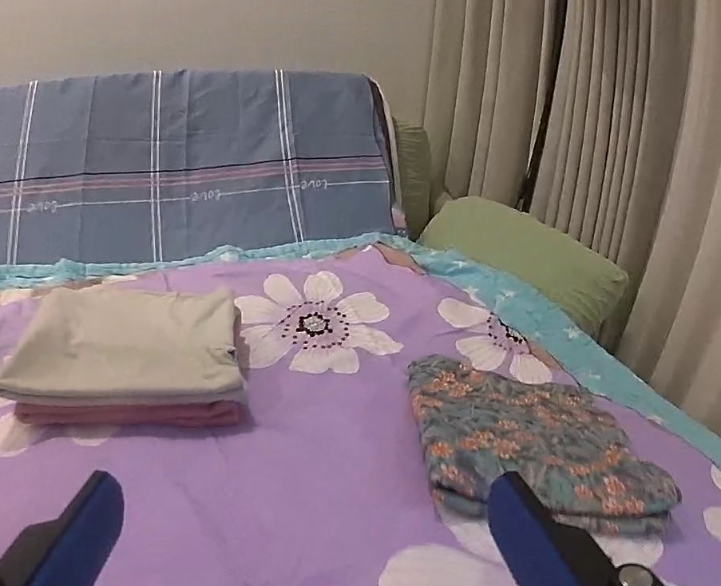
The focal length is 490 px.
Which has the larger distance to the camera, pixel [348, 102] or pixel [108, 243]?

pixel [348, 102]

Pixel [6, 468] and pixel [377, 168]: which one is nearer to the camera?

pixel [6, 468]

Quick one: depth of pixel [369, 330]? In cm, please.

68.1

From where this photo was taken, how far away is pixel [714, 203]? In cm, please.

75.8

What's the distance from my viewpoint to pixel [387, 334]? In cm, please.

67.6

